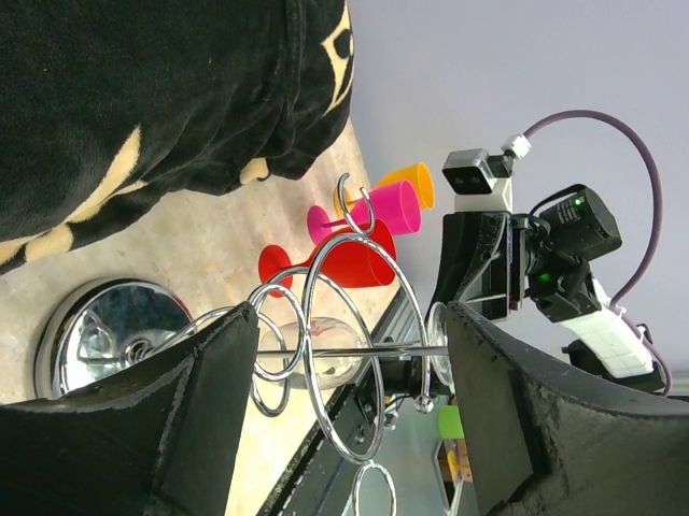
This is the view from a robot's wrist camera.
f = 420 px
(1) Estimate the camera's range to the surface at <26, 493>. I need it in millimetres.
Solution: ~50 millimetres.
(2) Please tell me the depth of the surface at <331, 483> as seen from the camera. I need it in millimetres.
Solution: ~624 millimetres.
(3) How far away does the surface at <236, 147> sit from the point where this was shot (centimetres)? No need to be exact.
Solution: ~38 centimetres.
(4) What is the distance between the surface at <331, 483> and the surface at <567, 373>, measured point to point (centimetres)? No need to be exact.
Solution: ~63 centimetres.
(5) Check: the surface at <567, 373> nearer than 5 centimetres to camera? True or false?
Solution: False.
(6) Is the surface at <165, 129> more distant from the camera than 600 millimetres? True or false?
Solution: False.
